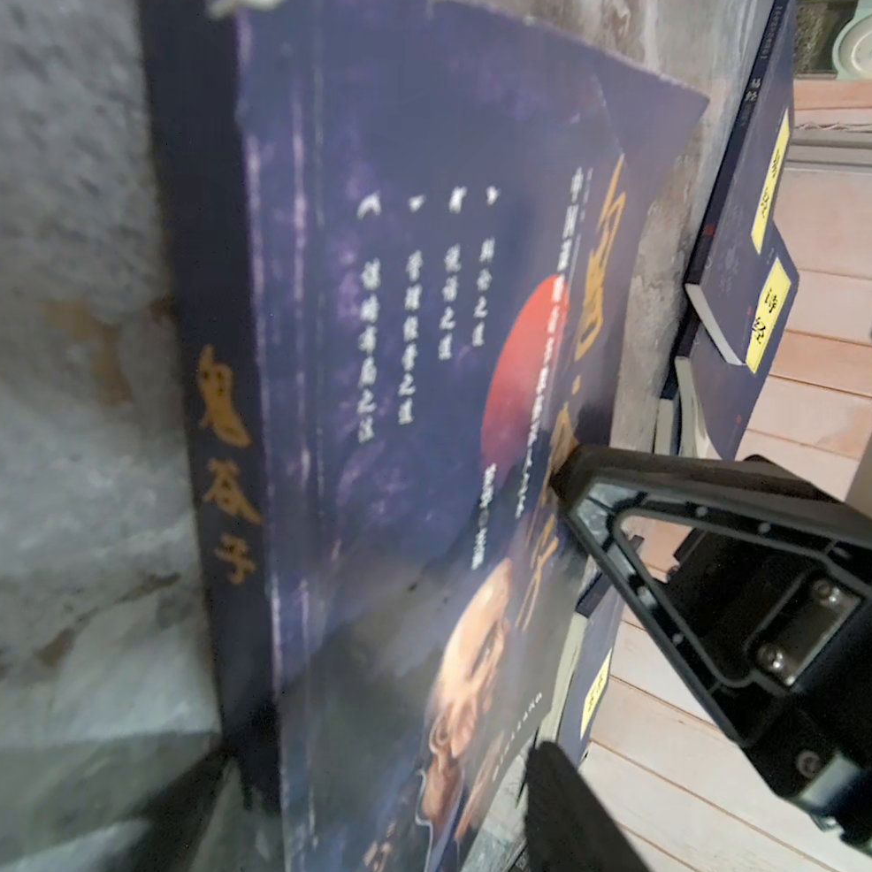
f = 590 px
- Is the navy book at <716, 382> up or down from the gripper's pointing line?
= down
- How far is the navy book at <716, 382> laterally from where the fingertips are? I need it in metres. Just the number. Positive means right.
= 0.236
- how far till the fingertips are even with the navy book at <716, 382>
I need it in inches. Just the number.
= 13.0
